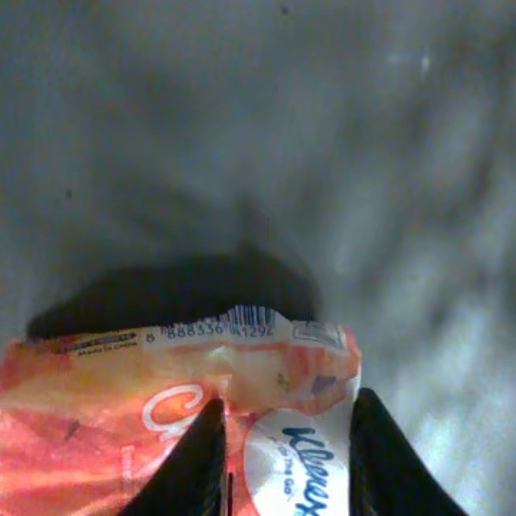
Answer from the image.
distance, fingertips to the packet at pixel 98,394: 0.04 m
